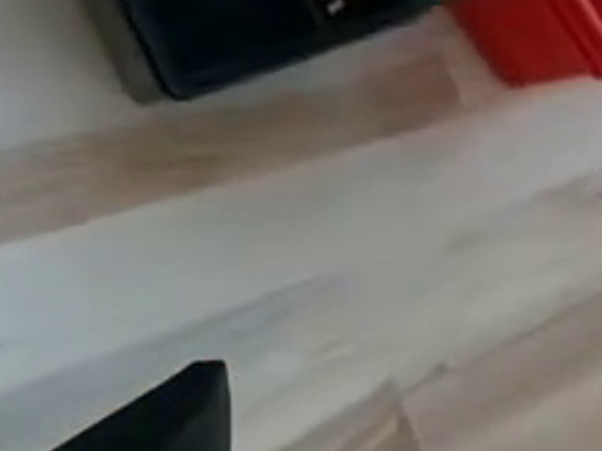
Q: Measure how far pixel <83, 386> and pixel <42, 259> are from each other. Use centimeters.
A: 4 centimeters
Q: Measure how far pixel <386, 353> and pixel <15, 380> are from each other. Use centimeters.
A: 14 centimeters
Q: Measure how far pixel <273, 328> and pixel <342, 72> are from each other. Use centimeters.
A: 11 centimeters
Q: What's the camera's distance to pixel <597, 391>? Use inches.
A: 16 inches
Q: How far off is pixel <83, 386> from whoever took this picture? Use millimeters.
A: 292 millimeters
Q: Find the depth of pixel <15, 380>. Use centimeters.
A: 28 centimeters
